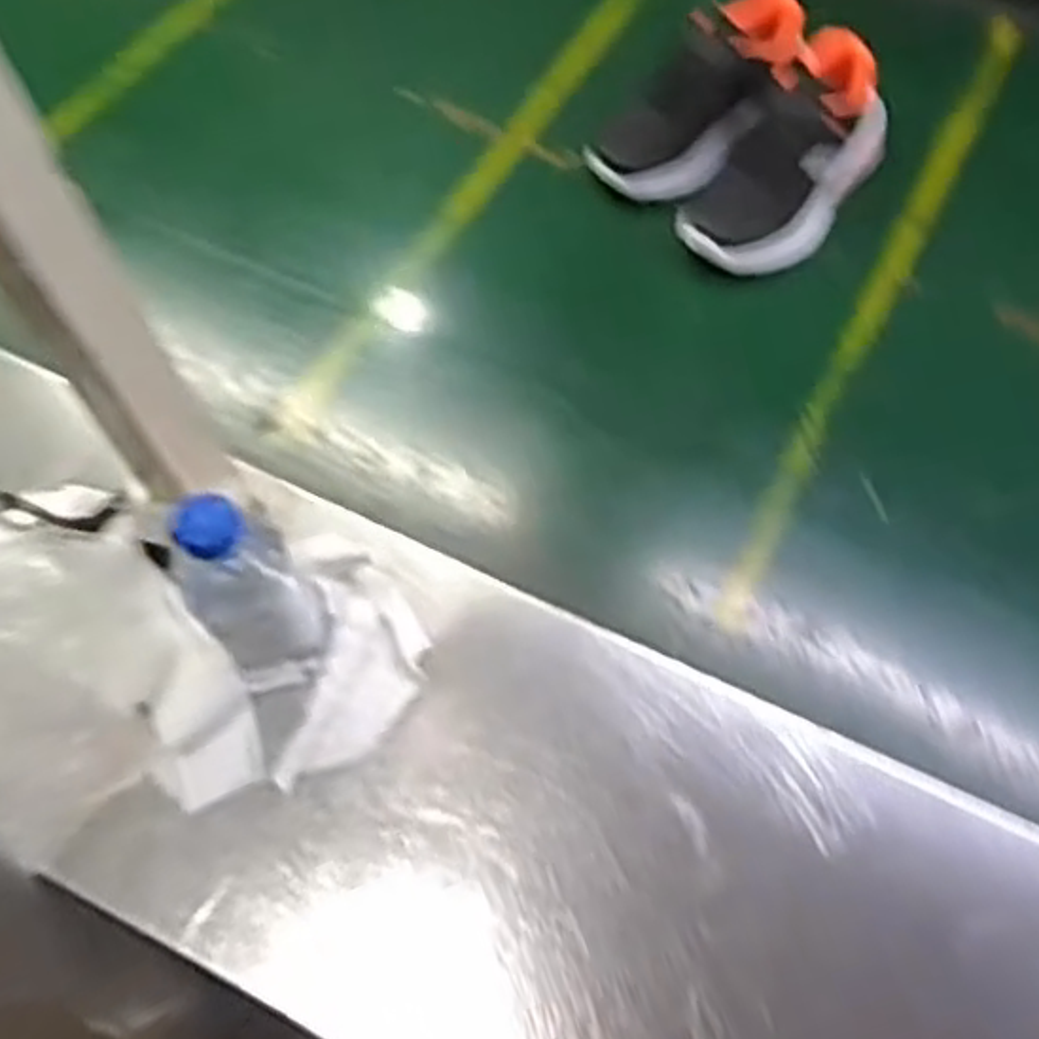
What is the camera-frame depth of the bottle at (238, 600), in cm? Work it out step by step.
Edges: (178, 500), (312, 672)
Actual size parallel to the image plane ≈ 12.4 cm
Apparent size = √((312 − 178)² + (672 − 500)²) = 218 px
Focal length ≈ 1150 px
Depth = focal length × actual size / apparent size = 1150 × 12.4 / 218 = 65.4 cm
